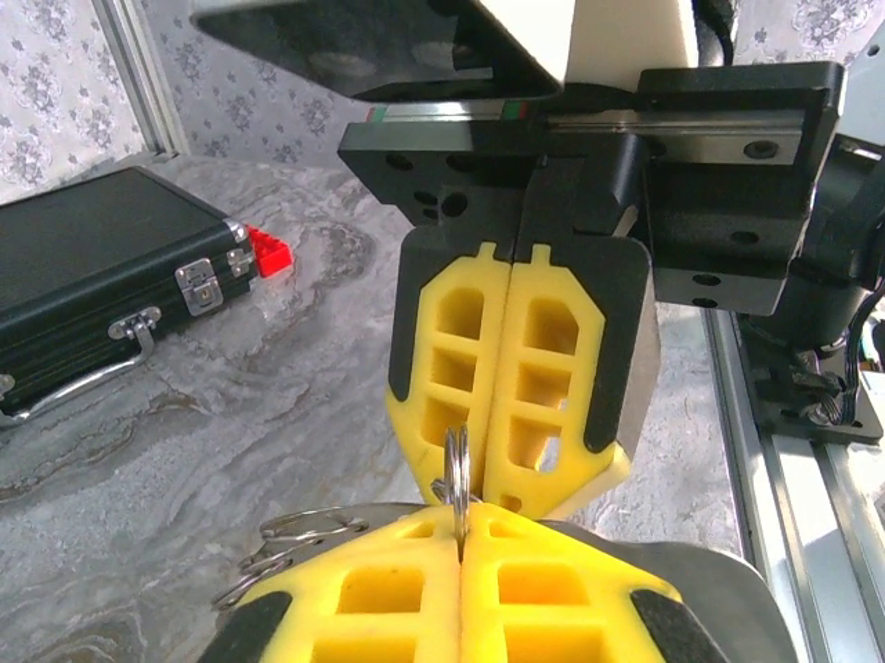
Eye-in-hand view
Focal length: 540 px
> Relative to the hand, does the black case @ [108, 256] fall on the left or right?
Left.
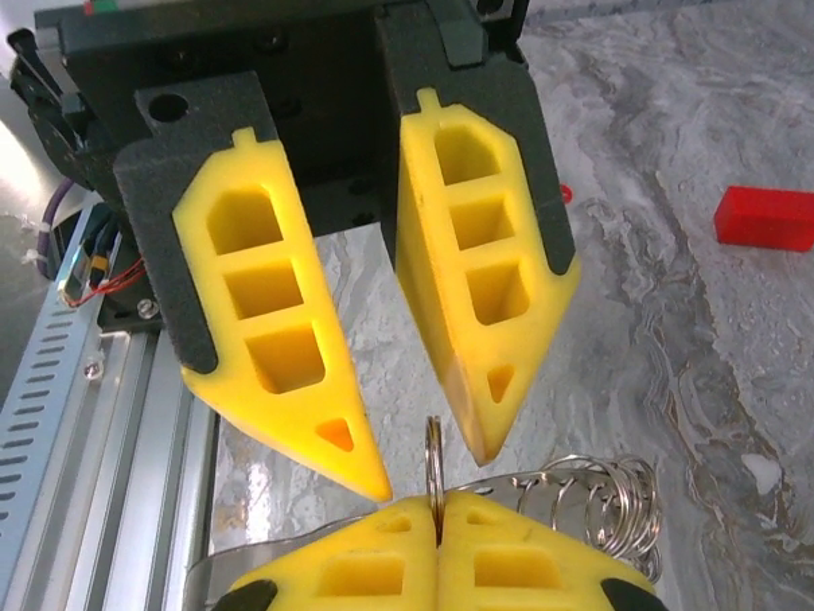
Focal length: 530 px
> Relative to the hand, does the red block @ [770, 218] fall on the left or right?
Right.
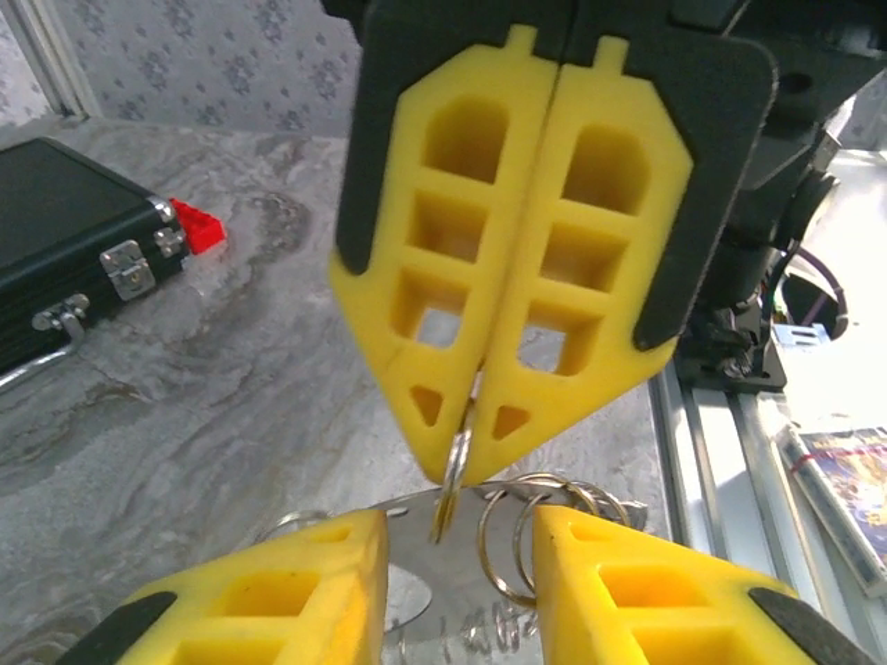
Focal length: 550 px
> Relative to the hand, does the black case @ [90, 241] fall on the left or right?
Left.
